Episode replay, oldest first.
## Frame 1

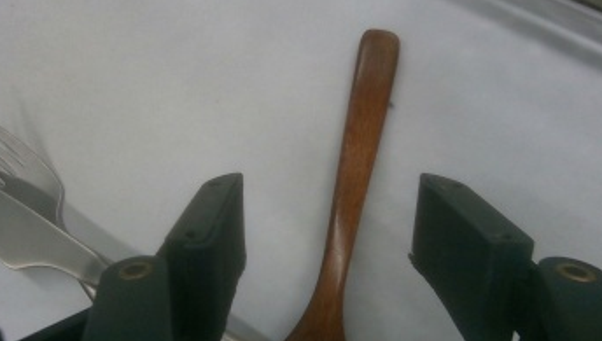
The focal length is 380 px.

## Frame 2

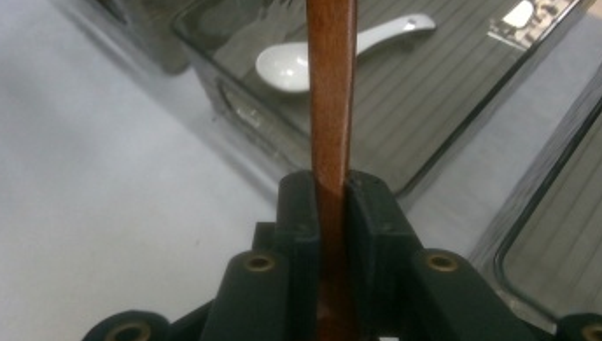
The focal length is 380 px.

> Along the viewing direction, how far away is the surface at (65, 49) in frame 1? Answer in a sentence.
The distance between the lens and the surface at (65, 49) in frame 1 is 175 millimetres.
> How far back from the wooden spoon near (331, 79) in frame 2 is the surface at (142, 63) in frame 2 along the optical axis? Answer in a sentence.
Along the viewing axis, the surface at (142, 63) in frame 2 lies beyond the wooden spoon near (331, 79) in frame 2 by 205 millimetres.
